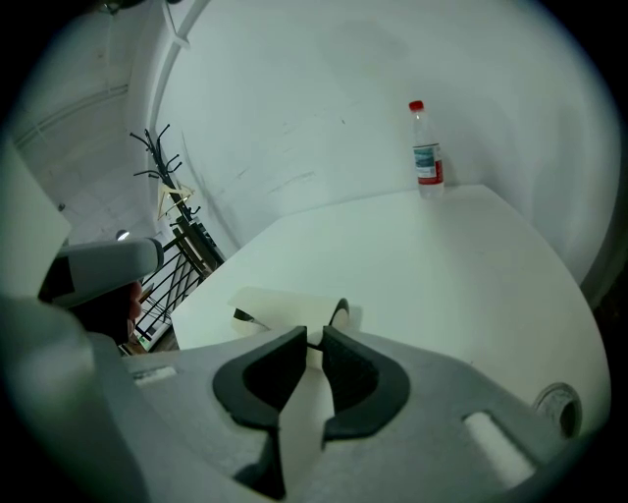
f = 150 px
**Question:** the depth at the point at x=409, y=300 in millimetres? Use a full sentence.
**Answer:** From where the picture was taken, the point at x=409, y=300 is about 158 mm away.

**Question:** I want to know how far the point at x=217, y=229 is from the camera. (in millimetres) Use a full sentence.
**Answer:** The distance between the lens and the point at x=217, y=229 is 1290 mm.

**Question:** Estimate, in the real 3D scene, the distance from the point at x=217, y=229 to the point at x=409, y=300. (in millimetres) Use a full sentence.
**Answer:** The direct distance between the point at x=217, y=229 and the point at x=409, y=300 works out to 1575 mm.

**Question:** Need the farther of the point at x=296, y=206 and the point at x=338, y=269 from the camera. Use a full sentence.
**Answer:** When the point at x=296, y=206 and the point at x=338, y=269 are compared by camera distance, the farther is the point at x=296, y=206.

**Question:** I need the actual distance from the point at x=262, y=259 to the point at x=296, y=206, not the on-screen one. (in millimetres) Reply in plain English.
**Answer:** Straight-line distance, the point at x=262, y=259 to the point at x=296, y=206: 353 mm.

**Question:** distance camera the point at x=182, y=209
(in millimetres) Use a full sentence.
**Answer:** From the look of it, the point at x=182, y=209 is 814 mm from the camera.

